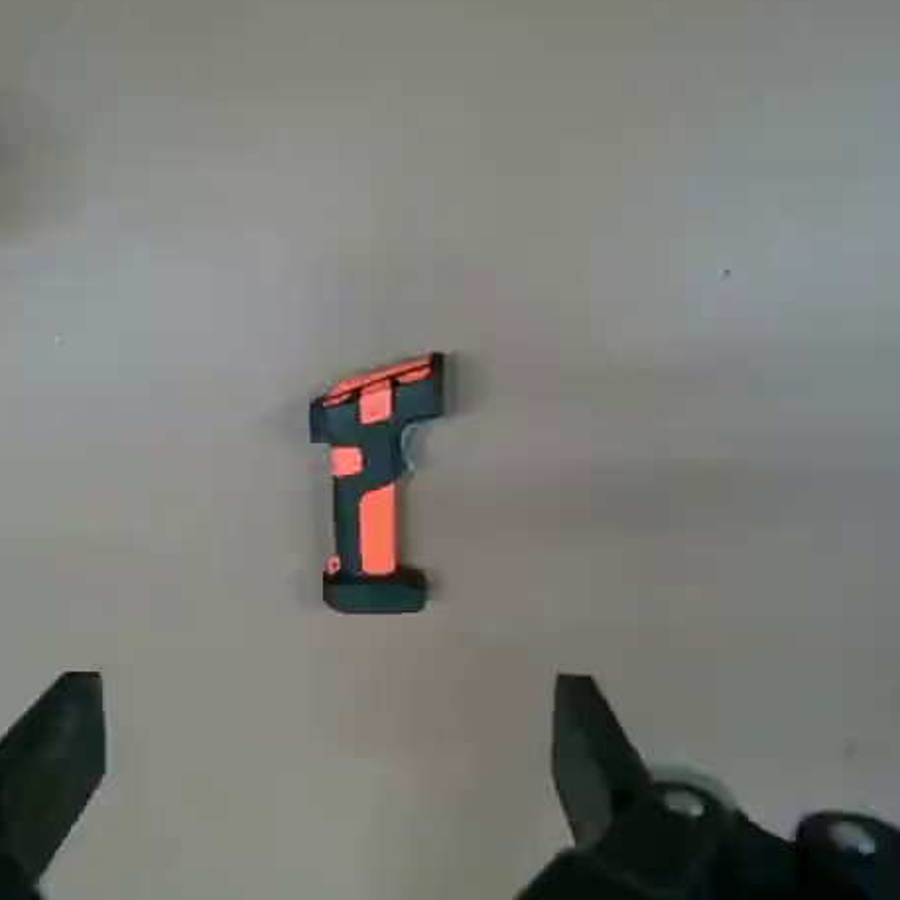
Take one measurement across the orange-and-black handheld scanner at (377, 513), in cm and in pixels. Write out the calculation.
Real size ≈ 18.0 cm
Opposite edges: (377, 371), (377, 611)
Apparent size = 611 − 371 = 240 px
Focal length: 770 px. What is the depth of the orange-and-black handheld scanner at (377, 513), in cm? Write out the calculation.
Distance from the camera = focal length × real size ÷ apparent size = 770 × 18.0 ÷ 240 = 57.8 cm
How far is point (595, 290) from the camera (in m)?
0.57
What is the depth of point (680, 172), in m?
0.56
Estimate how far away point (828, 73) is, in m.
0.54
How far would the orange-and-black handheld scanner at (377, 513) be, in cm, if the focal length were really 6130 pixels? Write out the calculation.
Distance from the camera = focal length × real size ÷ apparent size = 6130 × 18.0 ÷ 240 = 459.8 cm
